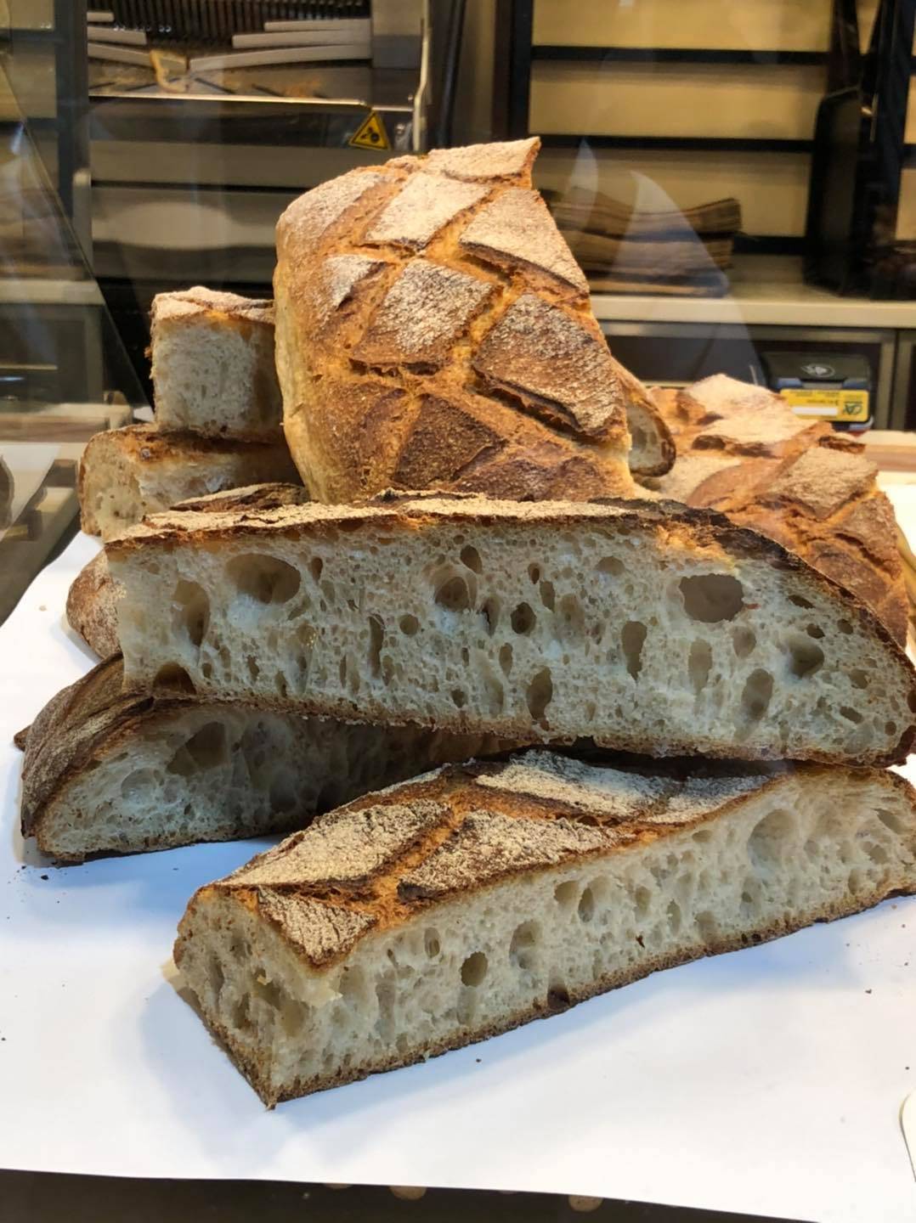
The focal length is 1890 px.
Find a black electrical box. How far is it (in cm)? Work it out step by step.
Location: (823, 386)
Edge pixels: (760, 360), (871, 405)
Size in pixels = √((871 - 760)² + (405 - 360)²) = 120 px
Actual size ≈ 11.4 cm
Depth = focal length × actual size / size in pixels = 1890 × 11.4 / 120 = 179.6 cm
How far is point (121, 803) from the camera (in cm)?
131.2
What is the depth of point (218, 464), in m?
1.668
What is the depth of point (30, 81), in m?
1.786
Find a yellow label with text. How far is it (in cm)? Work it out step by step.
Location: (829, 403)
Edge pixels: (783, 397), (867, 408)
Size in pixels = √((867 - 783)² + (408 - 397)²) = 85 px
Actual size ≈ 8.2 cm
Depth = focal length × actual size / size in pixels = 1890 × 8.2 / 85 = 182.3 cm
